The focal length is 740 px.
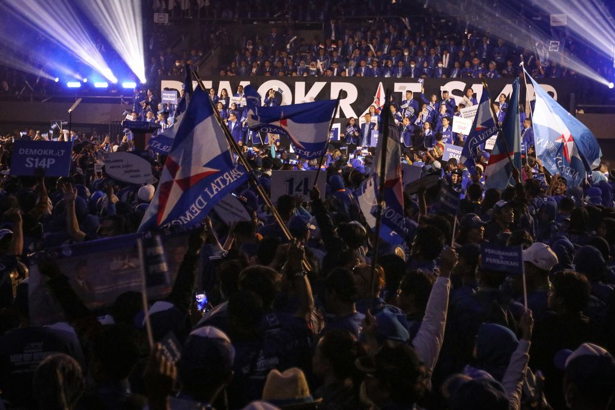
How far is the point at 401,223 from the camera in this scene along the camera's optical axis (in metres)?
5.40

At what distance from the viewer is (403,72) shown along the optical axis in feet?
78.1

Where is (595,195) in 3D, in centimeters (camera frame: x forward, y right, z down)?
(1067, 416, -13)

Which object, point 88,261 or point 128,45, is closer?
point 88,261

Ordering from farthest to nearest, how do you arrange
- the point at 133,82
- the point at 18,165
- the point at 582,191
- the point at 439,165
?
the point at 133,82
the point at 439,165
the point at 582,191
the point at 18,165

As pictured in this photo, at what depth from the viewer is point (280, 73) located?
25203 millimetres

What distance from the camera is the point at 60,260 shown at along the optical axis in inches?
153

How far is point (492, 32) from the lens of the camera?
26.0 metres

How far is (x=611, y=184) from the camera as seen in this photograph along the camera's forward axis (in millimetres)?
12672

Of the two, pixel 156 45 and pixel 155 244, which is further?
pixel 156 45

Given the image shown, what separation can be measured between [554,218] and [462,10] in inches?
809

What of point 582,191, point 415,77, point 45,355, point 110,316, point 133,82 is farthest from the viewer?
point 133,82

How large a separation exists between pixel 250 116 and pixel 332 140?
37.3 feet

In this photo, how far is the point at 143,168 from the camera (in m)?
8.59

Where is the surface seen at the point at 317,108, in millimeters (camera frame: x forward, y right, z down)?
(9438, 127, -1228)

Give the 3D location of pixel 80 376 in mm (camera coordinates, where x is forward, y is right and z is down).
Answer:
(2852, -875, 661)

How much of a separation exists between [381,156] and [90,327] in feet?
6.54

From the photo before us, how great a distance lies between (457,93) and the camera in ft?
75.5

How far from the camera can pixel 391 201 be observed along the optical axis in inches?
215

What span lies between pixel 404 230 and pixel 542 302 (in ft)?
3.68

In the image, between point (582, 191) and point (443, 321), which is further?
point (582, 191)

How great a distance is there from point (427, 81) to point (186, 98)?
708 inches

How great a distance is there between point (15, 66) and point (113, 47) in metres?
4.16
